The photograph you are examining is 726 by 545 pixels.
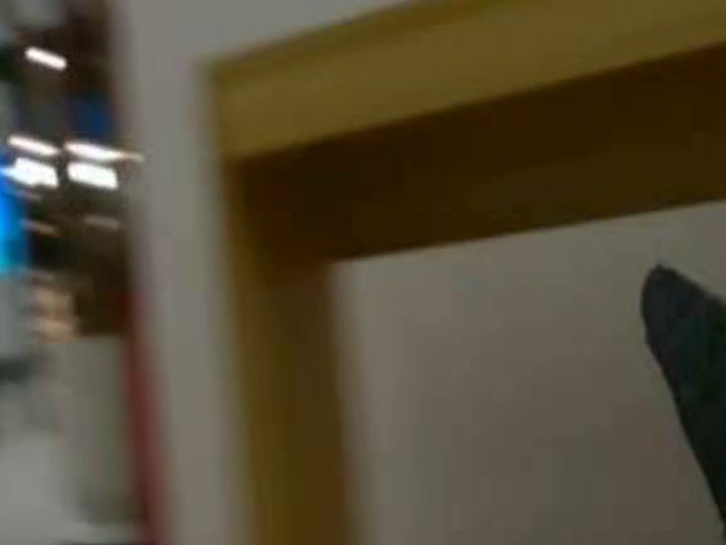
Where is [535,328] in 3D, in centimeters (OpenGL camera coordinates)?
(30.0, -7.5, -149.0)

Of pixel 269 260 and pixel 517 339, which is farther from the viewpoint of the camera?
pixel 517 339

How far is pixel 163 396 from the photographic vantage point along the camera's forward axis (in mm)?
1734

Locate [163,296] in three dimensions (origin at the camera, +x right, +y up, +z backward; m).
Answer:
(-0.437, -0.039, -1.724)

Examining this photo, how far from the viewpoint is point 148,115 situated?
1712 mm

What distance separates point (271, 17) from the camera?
1594mm

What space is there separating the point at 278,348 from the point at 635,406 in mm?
690

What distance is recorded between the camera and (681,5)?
81.9cm

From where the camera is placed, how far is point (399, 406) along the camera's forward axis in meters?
1.57

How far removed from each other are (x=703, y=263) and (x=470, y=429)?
0.44 metres

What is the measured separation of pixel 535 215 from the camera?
1.19 m

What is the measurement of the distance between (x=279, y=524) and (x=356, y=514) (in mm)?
281

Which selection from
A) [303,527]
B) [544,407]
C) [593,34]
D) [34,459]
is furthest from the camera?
[34,459]

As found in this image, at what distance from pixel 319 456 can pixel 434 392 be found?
44.3 cm

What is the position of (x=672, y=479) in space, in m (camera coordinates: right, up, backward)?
(0.506, -0.259, -1.413)

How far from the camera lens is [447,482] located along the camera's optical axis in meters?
1.54

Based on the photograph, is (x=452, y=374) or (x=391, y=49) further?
(x=452, y=374)

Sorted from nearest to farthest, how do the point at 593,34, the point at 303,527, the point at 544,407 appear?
the point at 593,34 < the point at 303,527 < the point at 544,407

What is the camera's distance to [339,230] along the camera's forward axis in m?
1.26

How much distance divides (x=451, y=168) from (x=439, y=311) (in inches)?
16.74

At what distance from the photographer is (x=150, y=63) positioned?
1702mm

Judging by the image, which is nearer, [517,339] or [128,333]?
[517,339]

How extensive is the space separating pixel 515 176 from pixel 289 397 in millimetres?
387
